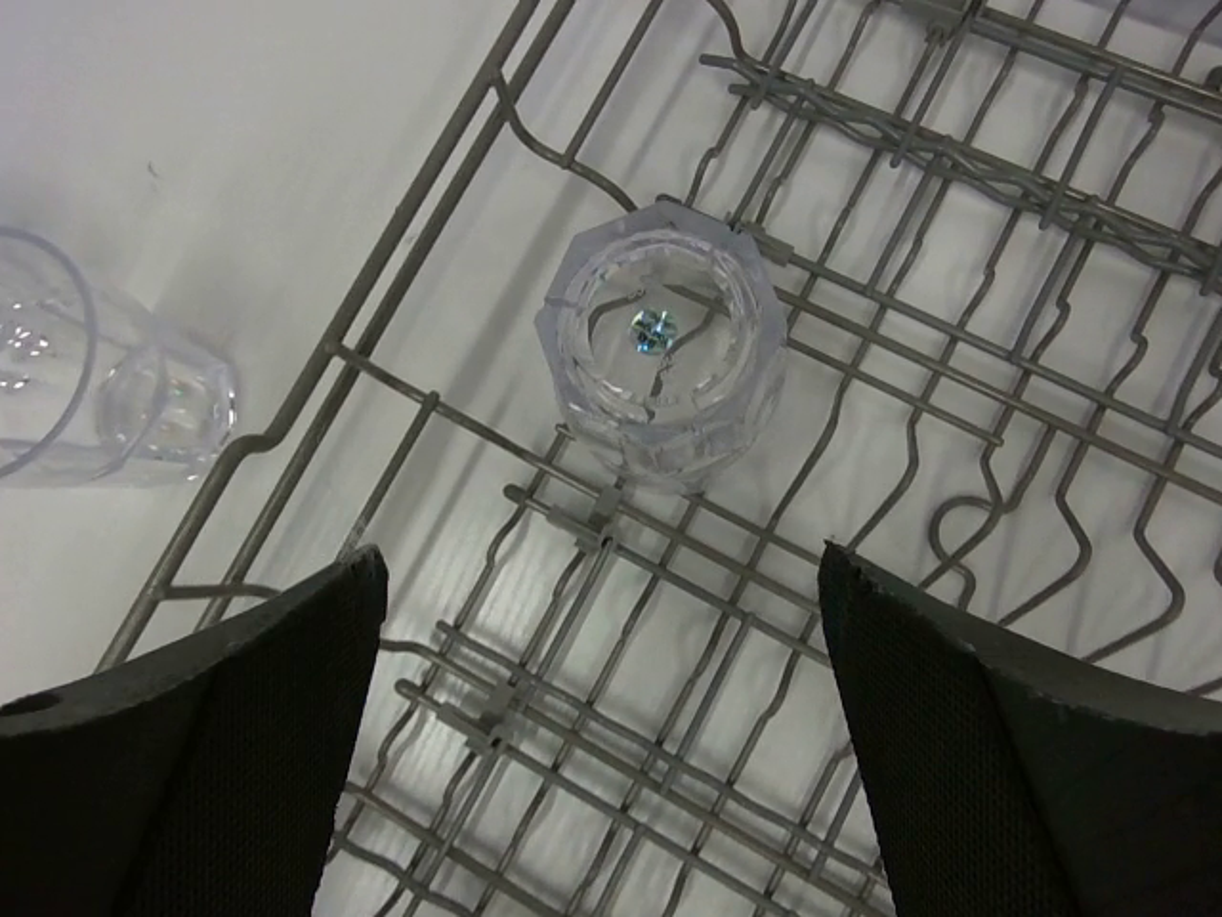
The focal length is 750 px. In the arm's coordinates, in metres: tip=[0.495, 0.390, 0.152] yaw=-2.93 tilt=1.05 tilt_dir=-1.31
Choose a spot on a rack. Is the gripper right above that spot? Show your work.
Rack: pixel (430, 182)
Spot straight below the gripper: (632, 581)
Offset right in the picture ≈ -0.057 m
Offset up in the picture ≈ 0.121 m
Picture right, in the arm's axes = (cos(yaw), sin(yaw)) = (cos(-2.93), sin(-2.93)) = (-0.978, -0.210)
Picture up, in the arm's axes = (-sin(yaw), cos(yaw)) = (0.210, -0.978)
Move = offset right * picture right + offset up * picture up = -0.057 * (-0.978, -0.210) + 0.121 * (0.210, -0.978) = (0.081, -0.106) m
New position = tip + move = (0.495, 0.390) + (0.081, -0.106) = (0.576, 0.284) m
Length of the move = sqrt(0.081^2 + (-0.106)^2) = 0.133 m
Lined up (within 0.02 m)? 0.133 >= 0.02, so no
